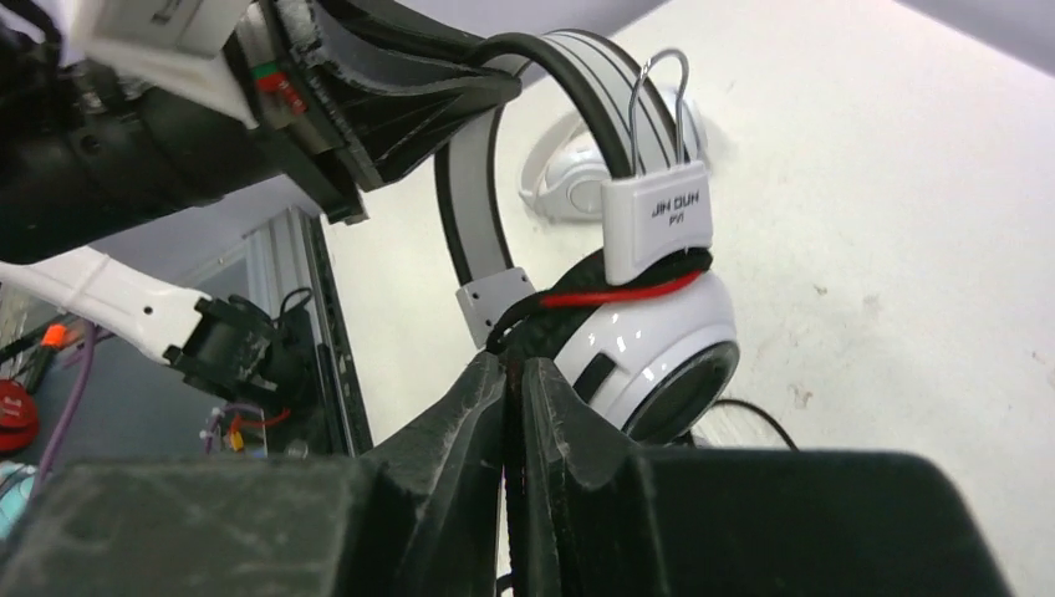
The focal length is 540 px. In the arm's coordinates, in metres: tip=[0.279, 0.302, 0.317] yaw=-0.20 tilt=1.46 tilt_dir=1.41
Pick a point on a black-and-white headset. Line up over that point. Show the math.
Black-and-white headset: at (642, 351)
Where the gripper would land: (664, 542)
Gap right in the picture ≈ 0.030 m (measured parallel to the ground, though from here the point appears left of the landing spot)
Gap up in the picture ≈ 0.022 m
Picture right, in the arm's axes = (cos(yaw), sin(yaw)) = (cos(-0.20), sin(-0.20)) = (0.980, -0.199)
Picture up, in the arm's axes = (-sin(yaw), cos(yaw)) = (0.199, 0.980)
Move = gap right * picture right + gap up * picture up = 0.030 * (0.980, -0.199) + 0.022 * (0.199, 0.980) = (0.034, 0.016) m
New position = tip + move = (0.279, 0.302) + (0.034, 0.016) = (0.313, 0.318) m
Length of the move = sqrt(0.034^2 + 0.016^2) = 0.038 m
Lined up already (within 0.02 m)? 0.038 >= 0.02, so no
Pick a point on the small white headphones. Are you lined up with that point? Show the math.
Small white headphones: at (561, 174)
Where the gripper would land: (664, 542)
Gap right in the picture ≈ -0.044 m
Gap up in the picture ≈ 0.323 m
Picture right, in the arm's axes = (cos(yaw), sin(yaw)) = (cos(-0.20), sin(-0.20)) = (0.980, -0.199)
Picture up, in the arm's axes = (-sin(yaw), cos(yaw)) = (0.199, 0.980)
Move = gap right * picture right + gap up * picture up = -0.044 * (0.980, -0.199) + 0.323 * (0.199, 0.980) = (0.021, 0.325) m
New position = tip + move = (0.279, 0.302) + (0.021, 0.325) = (0.300, 0.627) m
Length of the move = sqrt(0.021^2 + 0.325^2) = 0.326 m
Lined up (within 0.02 m)? 0.326 >= 0.02, so no
